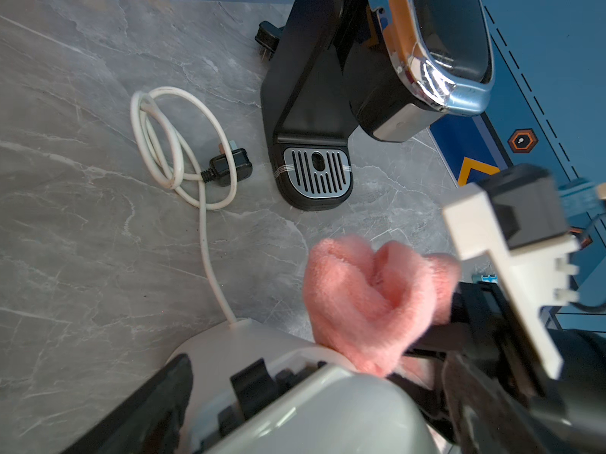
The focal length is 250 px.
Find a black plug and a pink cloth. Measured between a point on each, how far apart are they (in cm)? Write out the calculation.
Black plug: at (218, 172), depth ≈ 28.4 cm
Pink cloth: at (374, 297), depth ≈ 15.1 cm
Difference across the image ≈ 17.3 cm
Depth difference = 28.4 - 15.1 = 13.3 cm
Total distance = √(difference across the image² + depth difference²) = √(17.3² + 13.3²) = 21.8 cm
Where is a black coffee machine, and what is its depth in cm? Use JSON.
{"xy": [382, 65], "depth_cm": 18.7}
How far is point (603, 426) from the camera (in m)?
0.123
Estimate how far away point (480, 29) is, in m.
0.192
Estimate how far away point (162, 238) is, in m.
0.270
